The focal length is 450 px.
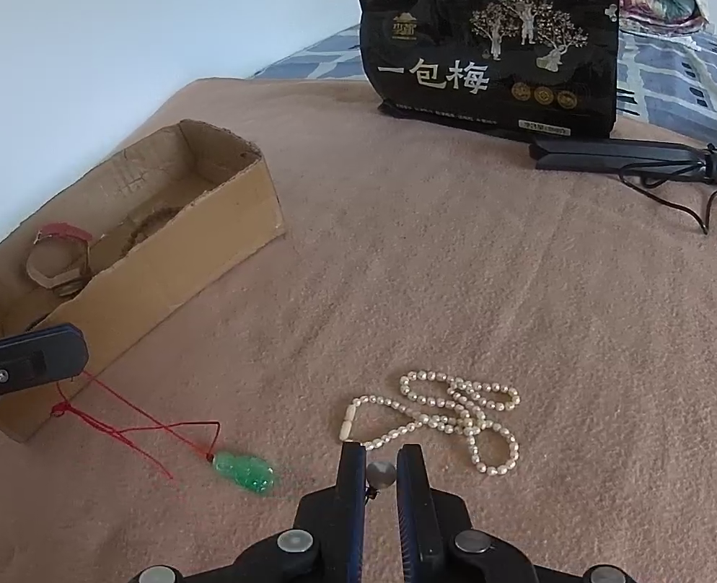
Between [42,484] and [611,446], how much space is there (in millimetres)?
319

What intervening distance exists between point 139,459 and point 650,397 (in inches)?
10.63

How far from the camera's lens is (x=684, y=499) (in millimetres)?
144

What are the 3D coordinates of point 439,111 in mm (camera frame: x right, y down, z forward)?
(76, -174, 396)

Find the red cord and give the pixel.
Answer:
[143, 428]

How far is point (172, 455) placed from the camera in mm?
206

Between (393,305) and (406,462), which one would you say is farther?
(393,305)

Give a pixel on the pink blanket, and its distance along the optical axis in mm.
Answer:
(622, 415), 180 mm

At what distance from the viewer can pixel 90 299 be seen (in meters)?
0.223

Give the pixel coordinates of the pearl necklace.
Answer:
(452,408)

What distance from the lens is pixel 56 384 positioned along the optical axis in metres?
0.229

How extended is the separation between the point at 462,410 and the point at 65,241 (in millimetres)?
363

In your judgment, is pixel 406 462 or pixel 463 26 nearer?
pixel 406 462

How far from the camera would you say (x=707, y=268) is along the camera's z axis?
235mm

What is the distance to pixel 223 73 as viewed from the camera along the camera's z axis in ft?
2.154

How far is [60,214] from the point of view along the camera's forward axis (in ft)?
1.084

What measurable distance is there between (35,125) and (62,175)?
8.3 cm

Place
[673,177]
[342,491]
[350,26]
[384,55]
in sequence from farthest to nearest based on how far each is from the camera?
[350,26] → [384,55] → [673,177] → [342,491]

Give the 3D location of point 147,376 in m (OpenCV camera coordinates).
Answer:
(-0.130, 0.049, 0.246)

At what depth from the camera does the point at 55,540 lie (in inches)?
6.97

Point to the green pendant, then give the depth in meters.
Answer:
[244, 470], 0.193 meters
